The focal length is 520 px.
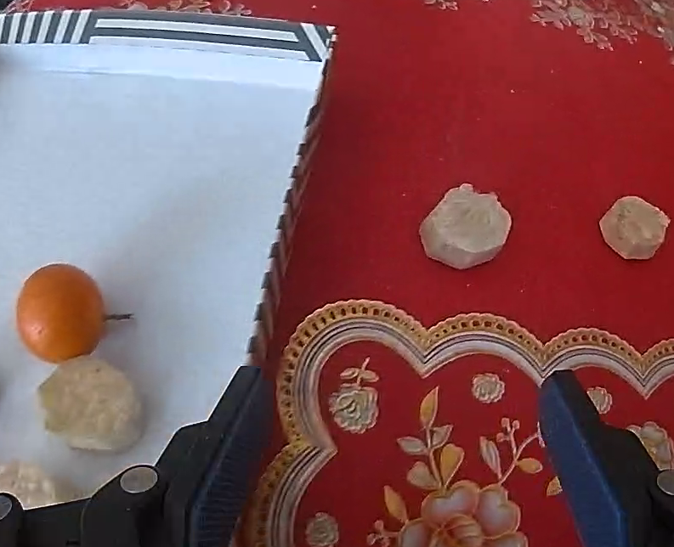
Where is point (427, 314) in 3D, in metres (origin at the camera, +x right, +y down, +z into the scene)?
(0.034, 0.016, 0.194)

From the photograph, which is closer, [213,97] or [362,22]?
[213,97]

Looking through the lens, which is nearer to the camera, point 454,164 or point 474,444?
point 474,444

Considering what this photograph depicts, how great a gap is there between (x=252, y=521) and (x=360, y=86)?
203 millimetres

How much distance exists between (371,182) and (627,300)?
12.3 centimetres

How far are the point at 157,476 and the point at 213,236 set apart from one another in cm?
13.2

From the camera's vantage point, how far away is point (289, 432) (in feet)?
0.562

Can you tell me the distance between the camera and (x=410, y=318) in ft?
0.634

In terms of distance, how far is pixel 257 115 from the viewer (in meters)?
0.232

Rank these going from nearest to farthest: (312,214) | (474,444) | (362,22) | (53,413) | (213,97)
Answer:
1. (53,413)
2. (474,444)
3. (312,214)
4. (213,97)
5. (362,22)

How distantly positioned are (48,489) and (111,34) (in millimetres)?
208

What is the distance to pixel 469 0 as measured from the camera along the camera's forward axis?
0.300 metres

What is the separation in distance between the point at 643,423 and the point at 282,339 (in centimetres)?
14.4

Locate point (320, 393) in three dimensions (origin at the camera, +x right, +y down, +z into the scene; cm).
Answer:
(-0.6, 4.2, 17.8)

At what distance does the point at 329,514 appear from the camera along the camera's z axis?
0.520ft

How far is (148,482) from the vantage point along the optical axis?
0.080m

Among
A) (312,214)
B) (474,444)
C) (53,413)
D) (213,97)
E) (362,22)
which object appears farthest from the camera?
(362,22)

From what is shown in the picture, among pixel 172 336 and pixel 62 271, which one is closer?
pixel 62 271

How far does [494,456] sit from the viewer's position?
6.65 inches

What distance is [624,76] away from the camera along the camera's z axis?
276 millimetres

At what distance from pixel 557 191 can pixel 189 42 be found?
189mm

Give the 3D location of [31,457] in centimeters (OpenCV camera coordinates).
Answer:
(-11.1, 6.6, 15.6)

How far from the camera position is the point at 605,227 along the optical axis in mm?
211
